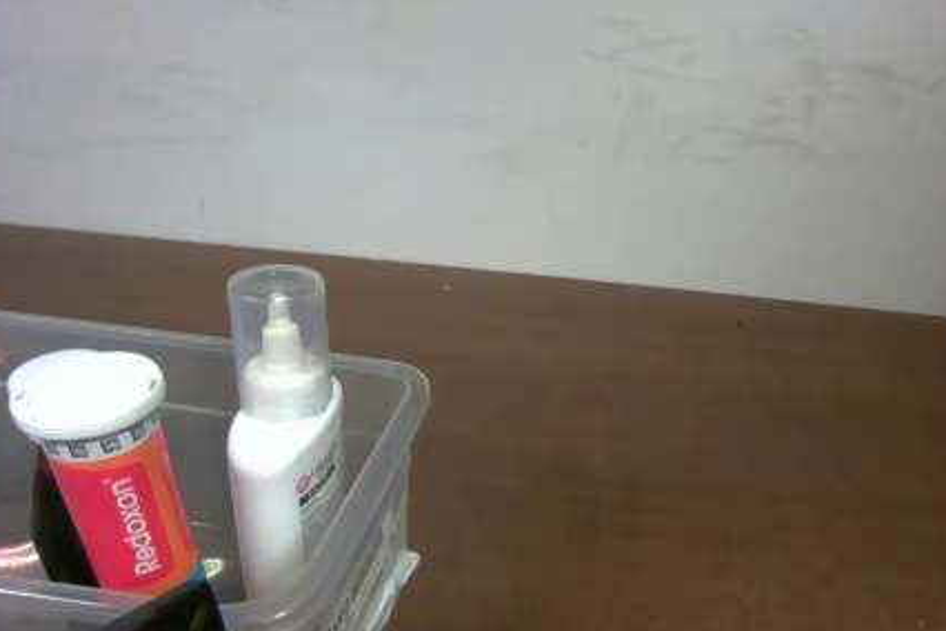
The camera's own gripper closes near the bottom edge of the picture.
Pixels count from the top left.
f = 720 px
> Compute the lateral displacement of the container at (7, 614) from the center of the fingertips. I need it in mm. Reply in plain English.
Roughly 142 millimeters to the left.
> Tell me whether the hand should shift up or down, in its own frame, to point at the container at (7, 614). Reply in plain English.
The gripper should go down.
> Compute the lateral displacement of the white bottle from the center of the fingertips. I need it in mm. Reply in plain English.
Roughly 96 millimeters to the left.
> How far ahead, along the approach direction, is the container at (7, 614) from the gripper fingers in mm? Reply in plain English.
About 64 millimeters, forward only.
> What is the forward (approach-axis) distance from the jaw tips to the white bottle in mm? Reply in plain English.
132 millimeters forward.
